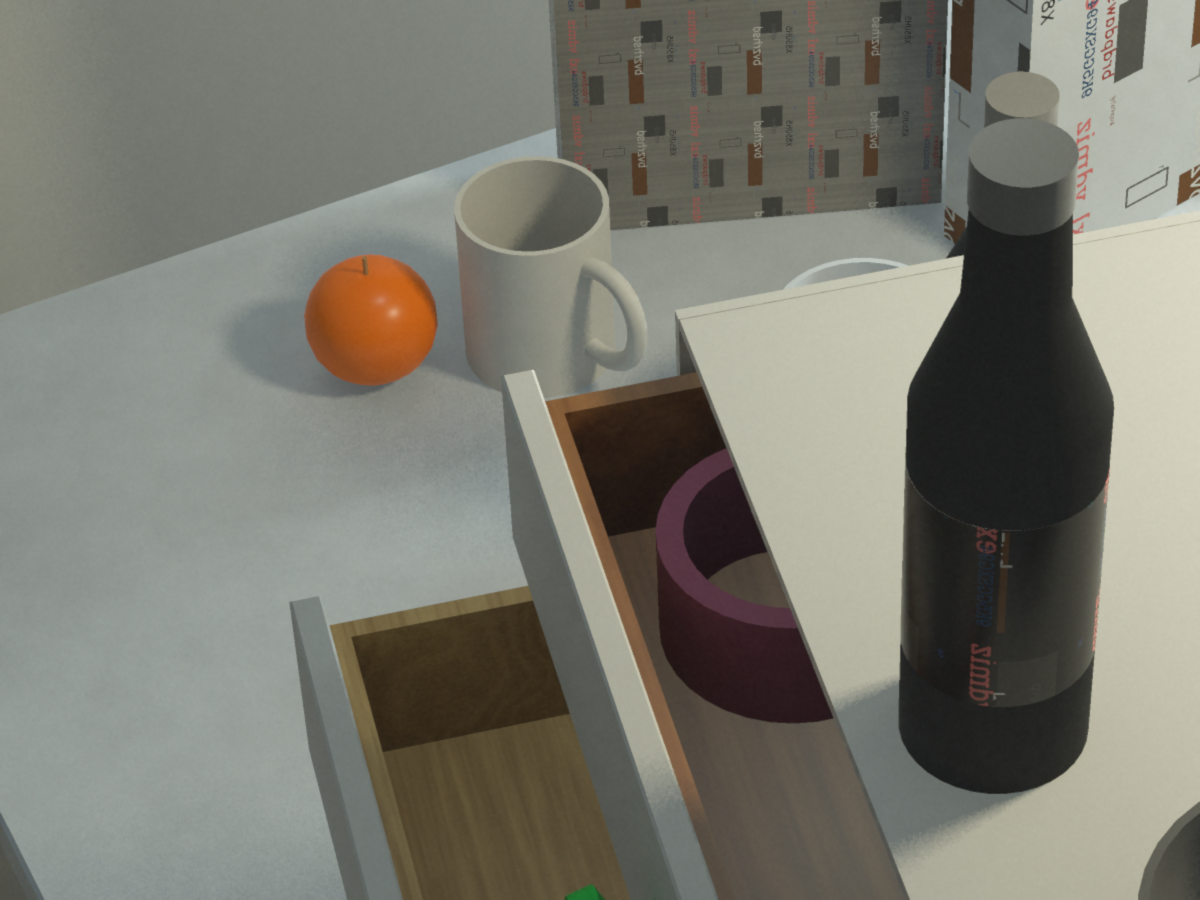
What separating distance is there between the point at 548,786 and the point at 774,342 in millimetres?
204

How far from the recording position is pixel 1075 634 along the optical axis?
3.679 feet

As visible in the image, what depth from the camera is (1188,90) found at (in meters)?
1.878

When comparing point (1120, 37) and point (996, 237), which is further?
point (1120, 37)

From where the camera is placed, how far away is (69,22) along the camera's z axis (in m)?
2.110

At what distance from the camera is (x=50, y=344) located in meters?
1.884

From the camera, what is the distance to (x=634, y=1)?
1833 mm

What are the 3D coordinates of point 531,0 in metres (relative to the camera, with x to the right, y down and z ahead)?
(-0.041, -0.271, 2.255)

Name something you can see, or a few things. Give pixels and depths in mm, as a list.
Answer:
- mug [544, 288]: 1793 mm

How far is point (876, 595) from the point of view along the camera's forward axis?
122.3 centimetres

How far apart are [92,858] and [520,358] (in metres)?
0.345

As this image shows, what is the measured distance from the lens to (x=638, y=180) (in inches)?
75.22

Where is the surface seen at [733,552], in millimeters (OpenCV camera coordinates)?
(48, 37, 1356)

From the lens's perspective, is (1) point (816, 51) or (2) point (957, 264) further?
(1) point (816, 51)

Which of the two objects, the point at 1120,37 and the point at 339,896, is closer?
the point at 339,896

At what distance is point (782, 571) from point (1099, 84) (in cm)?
66.1

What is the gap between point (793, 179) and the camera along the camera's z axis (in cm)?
191.9

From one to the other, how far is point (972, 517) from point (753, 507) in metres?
0.185
